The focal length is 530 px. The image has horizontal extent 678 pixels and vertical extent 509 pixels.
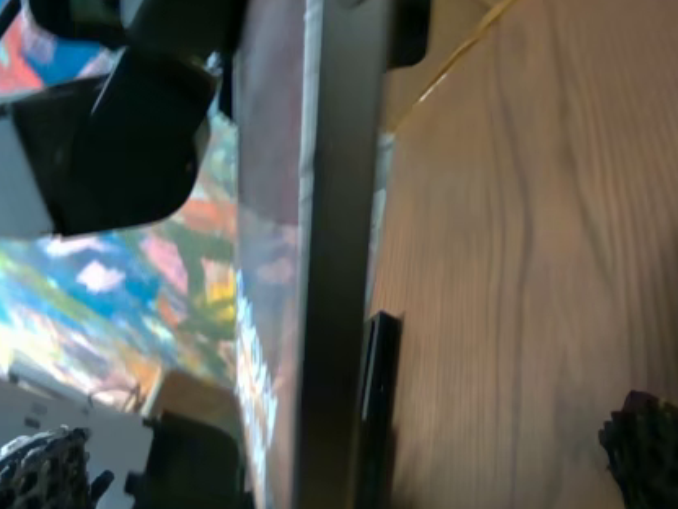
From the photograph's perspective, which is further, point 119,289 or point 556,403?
point 119,289

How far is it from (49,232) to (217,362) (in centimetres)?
138.2

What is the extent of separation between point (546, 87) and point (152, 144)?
0.363 m

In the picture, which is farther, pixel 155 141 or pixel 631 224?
pixel 631 224

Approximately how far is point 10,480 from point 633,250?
0.997ft

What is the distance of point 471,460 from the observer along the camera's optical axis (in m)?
0.324

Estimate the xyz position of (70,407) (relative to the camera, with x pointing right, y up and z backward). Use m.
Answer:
(-0.157, -0.089, -0.303)

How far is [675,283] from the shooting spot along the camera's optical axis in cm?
26.0

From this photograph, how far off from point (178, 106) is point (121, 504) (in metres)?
0.215

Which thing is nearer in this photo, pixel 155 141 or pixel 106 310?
pixel 155 141

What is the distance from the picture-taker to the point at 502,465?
0.300 m

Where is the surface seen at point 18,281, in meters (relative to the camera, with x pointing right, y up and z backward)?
(-0.851, -0.072, -1.380)

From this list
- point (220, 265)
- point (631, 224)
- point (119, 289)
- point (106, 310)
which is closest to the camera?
point (631, 224)

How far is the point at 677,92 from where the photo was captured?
1.041 ft

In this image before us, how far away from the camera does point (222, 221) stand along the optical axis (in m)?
1.032

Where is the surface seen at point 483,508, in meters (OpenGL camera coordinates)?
(0.082, -0.144, -0.299)

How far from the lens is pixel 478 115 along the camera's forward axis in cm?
53.8

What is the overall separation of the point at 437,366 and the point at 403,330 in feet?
0.242

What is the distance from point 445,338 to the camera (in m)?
0.408

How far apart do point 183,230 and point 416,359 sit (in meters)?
0.769

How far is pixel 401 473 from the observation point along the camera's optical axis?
377 mm

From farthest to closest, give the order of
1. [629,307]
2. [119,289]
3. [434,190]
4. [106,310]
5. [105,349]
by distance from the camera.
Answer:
1. [105,349]
2. [106,310]
3. [119,289]
4. [434,190]
5. [629,307]

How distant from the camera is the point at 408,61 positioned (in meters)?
0.147
